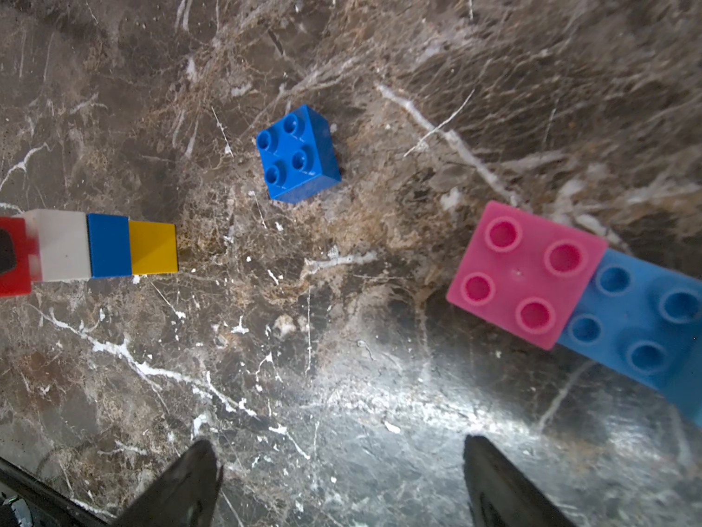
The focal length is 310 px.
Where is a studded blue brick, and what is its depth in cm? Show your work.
Pixel: (300, 163)
Endpoints: (261, 162), (332, 146)
Apparent size = √((332 − 261)² + (162 − 146)²) = 73 px
True size ≈ 3.5 cm
Distance from the camera = focal length × true size ÷ apparent size = 310 × 3.5 ÷ 73 = 14.9 cm
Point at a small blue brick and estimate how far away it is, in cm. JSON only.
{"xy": [107, 227], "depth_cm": 17.0}
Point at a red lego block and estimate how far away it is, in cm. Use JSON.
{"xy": [532, 260], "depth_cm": 8.9}
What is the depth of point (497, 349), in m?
0.131
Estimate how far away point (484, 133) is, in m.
0.127
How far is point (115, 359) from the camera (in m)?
0.271
